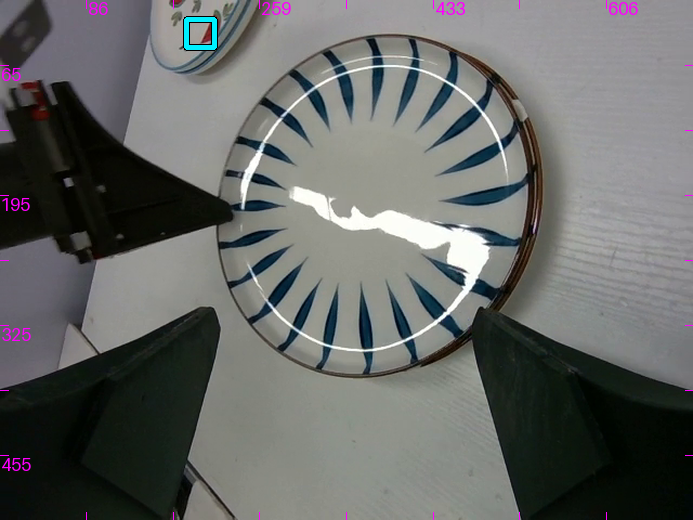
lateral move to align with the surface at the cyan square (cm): left: 15.0
